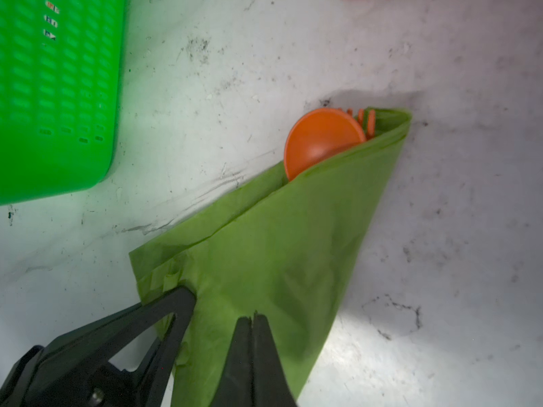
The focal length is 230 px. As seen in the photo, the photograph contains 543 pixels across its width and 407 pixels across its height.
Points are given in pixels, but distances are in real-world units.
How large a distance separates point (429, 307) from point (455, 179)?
0.06 m

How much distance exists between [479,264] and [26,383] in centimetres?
21.7

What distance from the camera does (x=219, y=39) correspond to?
0.15 m

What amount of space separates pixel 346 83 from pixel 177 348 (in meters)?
0.17

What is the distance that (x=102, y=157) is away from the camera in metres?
0.16

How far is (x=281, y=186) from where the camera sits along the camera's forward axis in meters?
0.13

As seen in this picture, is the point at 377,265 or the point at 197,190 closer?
the point at 377,265

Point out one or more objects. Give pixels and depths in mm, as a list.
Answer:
- orange spoon [319,141]: 112 mm
- napkin [280,247]: 126 mm
- bright green perforated tray [16,105]: 106 mm

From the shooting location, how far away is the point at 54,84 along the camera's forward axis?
121mm

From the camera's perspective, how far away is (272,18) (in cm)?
13.6

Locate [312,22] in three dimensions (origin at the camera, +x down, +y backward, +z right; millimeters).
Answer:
(-96, -129, 23)

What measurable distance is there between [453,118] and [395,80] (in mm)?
31

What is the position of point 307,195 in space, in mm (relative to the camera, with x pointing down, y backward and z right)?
(-4, -118, 18)

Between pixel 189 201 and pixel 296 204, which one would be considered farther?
pixel 189 201

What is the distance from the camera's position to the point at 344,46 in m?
0.12

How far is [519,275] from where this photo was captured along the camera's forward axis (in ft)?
0.35

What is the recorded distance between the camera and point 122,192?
0.17 metres
